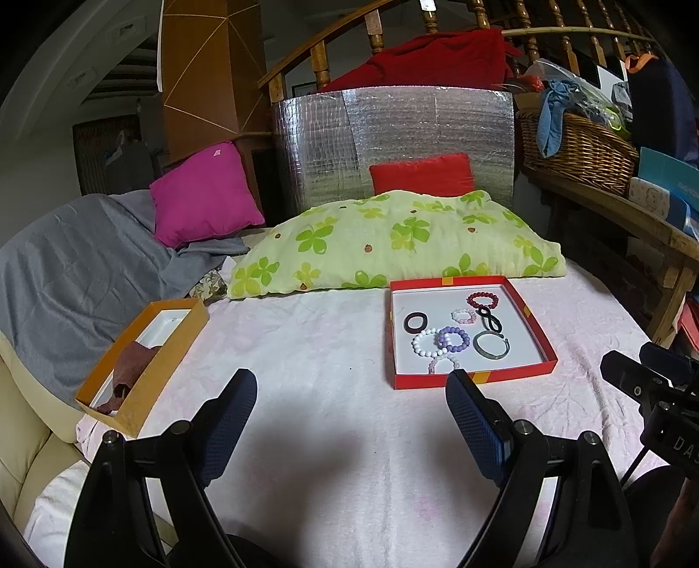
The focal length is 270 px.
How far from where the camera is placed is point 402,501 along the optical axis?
0.23 metres

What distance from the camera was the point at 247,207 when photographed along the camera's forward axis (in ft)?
2.66

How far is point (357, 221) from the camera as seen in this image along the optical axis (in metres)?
0.64

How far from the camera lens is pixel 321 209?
76.1cm

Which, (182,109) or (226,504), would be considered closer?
(226,504)

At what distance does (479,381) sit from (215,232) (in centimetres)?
84.6

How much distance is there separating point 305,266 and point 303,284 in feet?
0.14

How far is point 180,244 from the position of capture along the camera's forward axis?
29.32 inches

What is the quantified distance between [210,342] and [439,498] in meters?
0.51

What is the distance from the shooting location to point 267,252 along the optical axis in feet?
2.19

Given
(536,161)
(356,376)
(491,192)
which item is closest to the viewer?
(356,376)

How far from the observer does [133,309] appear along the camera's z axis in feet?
1.79

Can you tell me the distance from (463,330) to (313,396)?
271mm

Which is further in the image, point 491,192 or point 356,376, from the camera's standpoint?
point 491,192

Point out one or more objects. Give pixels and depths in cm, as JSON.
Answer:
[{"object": "brown cloth", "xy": [131, 363], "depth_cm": 39.2}, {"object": "orange box", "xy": [175, 345], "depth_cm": 46.4}]

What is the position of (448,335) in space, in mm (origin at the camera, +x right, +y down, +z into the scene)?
(168, 60, 431)

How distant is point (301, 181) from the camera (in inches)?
43.24

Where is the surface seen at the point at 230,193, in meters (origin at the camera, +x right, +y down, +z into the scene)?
(-0.395, -0.354, 0.783)
